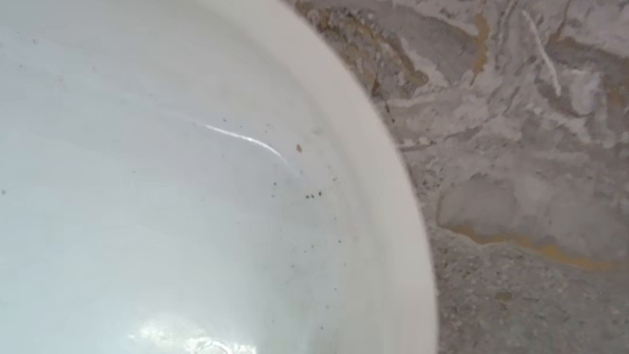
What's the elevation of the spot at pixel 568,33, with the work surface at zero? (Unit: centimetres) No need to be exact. 0 cm.
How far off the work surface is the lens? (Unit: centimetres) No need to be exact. 11 cm.
